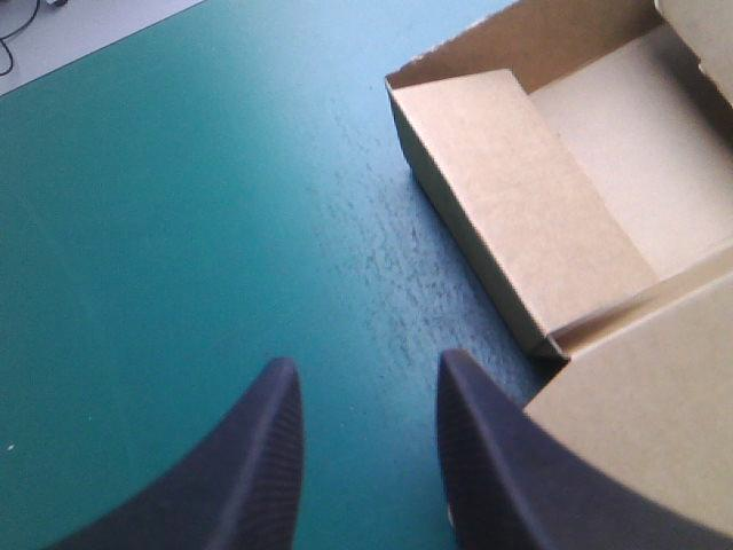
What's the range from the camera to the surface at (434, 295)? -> 421 mm
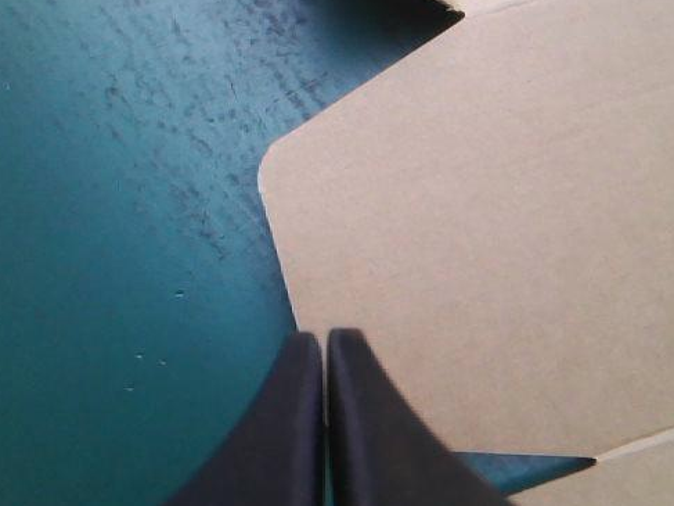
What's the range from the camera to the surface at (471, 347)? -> 283 mm
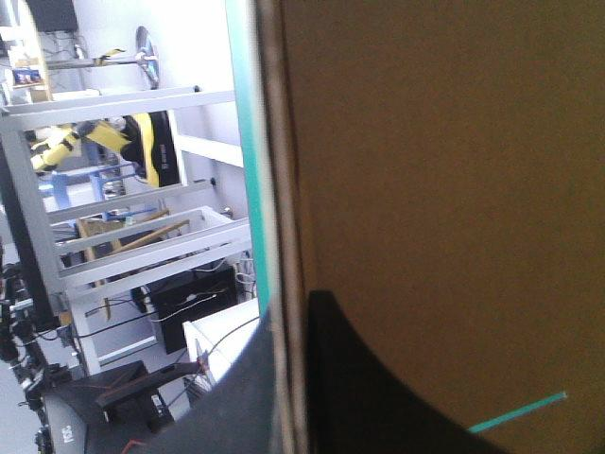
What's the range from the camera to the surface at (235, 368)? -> 82 mm
